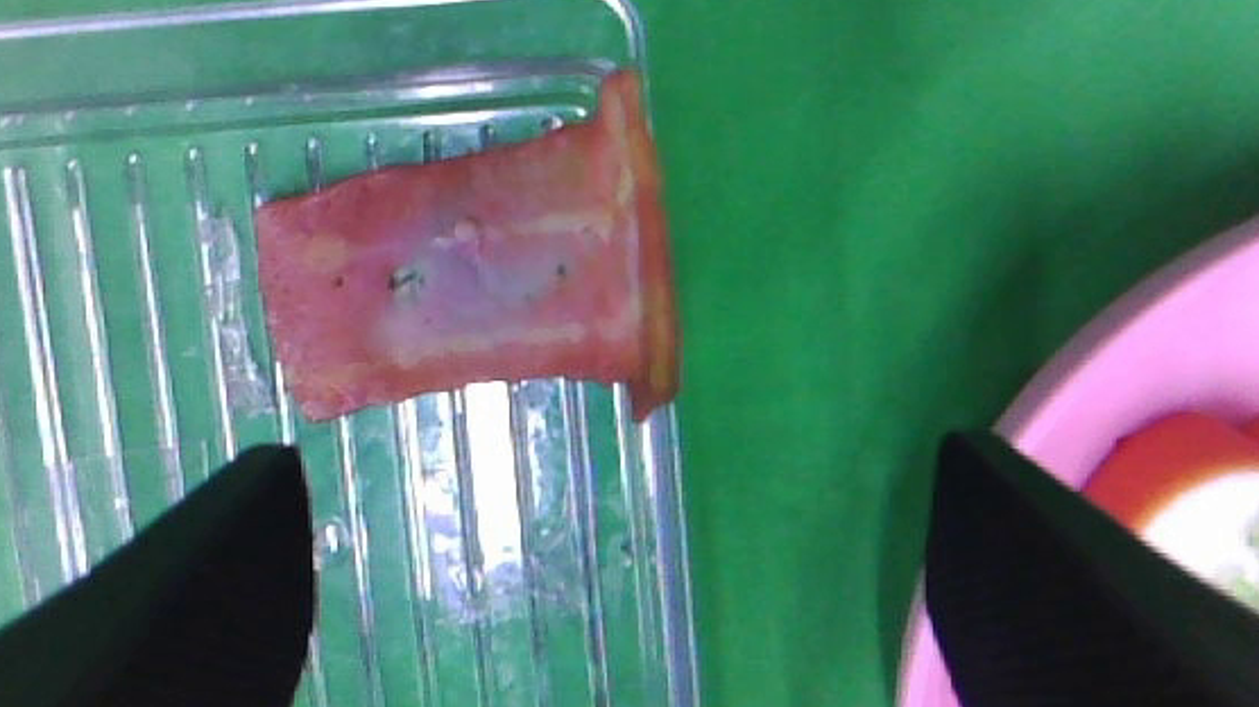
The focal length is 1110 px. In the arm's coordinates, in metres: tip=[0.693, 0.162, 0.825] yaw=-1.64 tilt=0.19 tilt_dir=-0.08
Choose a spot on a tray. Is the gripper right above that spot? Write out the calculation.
Tray: at (501, 665)
Where the gripper would land: (607, 342)
Offset right in the picture ≈ -0.019 m
Offset up in the picture ≈ -0.069 m
Picture right, in the arm's axes = (cos(yaw), sin(yaw)) = (cos(-1.64), sin(-1.64)) = (-0.069, -0.998)
Picture up, in the arm's axes = (-sin(yaw), cos(yaw)) = (0.998, -0.069)
Move = offset right * picture right + offset up * picture up = -0.019 * (-0.069, -0.998) + (-0.069) * (0.998, -0.069) = (-0.068, 0.024) m
Goal = tip + move = (0.693, 0.162) + (-0.068, 0.024) = (0.625, 0.186) m
Distance to move = sqrt((-0.068)^2 + 0.024^2) = 0.072 m
Lined up (within 0.02 m)? 0.072 >= 0.02, so no
